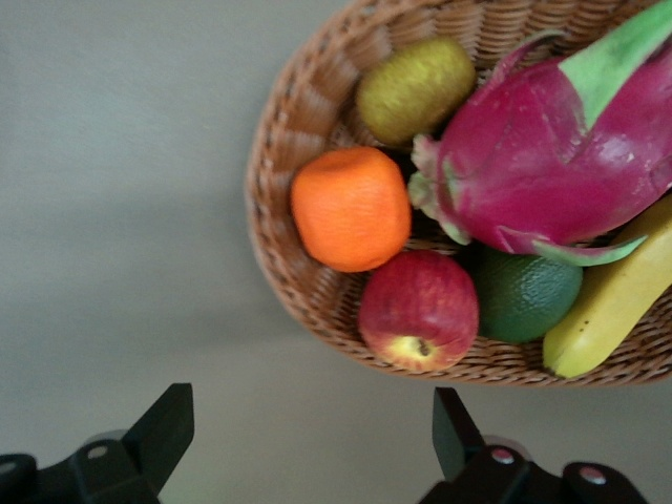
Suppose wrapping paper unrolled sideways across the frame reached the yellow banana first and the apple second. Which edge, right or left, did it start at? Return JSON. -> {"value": "right"}
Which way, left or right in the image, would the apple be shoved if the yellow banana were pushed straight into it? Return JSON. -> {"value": "left"}
